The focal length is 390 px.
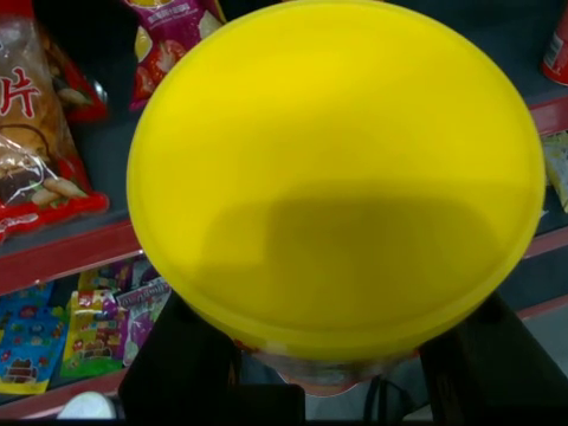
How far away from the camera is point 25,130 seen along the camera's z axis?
1.196 feet

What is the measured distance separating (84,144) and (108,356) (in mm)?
437

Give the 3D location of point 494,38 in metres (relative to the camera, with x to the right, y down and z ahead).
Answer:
(0.259, -0.215, 0.465)

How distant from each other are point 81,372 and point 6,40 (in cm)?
56.1

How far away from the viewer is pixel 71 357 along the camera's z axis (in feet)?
2.323

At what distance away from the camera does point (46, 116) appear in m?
0.382

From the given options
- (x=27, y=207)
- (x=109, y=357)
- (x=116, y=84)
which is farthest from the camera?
(x=109, y=357)

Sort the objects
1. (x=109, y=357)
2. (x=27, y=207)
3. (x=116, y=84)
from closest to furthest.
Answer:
(x=27, y=207) < (x=116, y=84) < (x=109, y=357)

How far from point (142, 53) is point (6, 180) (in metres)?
0.206

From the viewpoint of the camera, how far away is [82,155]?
436 millimetres

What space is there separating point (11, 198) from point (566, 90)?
1.824ft

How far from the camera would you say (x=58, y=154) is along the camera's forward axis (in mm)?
380

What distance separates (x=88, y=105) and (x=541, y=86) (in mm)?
519

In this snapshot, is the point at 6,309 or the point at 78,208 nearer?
the point at 78,208

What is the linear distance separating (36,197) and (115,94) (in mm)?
192

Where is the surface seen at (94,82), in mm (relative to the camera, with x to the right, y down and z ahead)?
(-235, -162, 482)

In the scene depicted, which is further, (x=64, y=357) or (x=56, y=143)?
(x=64, y=357)

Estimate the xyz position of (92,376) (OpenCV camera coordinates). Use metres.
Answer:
(-0.342, 0.295, 0.690)

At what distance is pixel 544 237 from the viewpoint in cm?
75.4

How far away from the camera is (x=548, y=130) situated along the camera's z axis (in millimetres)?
395

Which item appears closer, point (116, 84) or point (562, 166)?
point (116, 84)

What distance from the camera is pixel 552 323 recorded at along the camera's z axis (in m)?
1.146

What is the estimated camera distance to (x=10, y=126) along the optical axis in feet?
1.189
